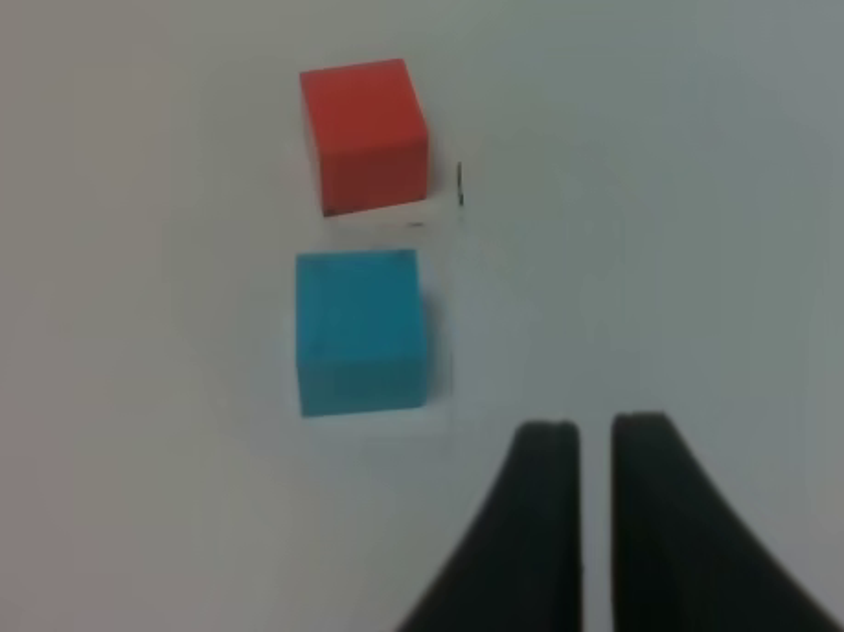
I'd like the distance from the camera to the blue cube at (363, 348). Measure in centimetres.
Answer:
35.5
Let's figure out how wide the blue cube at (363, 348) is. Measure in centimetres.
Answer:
4.0
